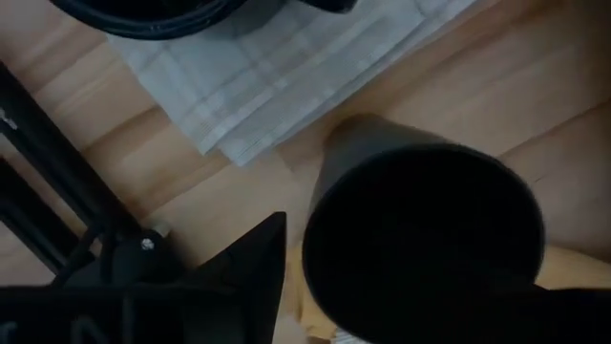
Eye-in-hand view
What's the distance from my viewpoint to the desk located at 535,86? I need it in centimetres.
19.6
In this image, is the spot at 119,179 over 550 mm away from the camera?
No.
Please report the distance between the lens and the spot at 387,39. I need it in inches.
6.7
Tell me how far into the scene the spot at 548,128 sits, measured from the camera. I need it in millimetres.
204
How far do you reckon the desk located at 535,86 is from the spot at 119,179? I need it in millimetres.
289
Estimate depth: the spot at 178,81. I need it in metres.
0.177
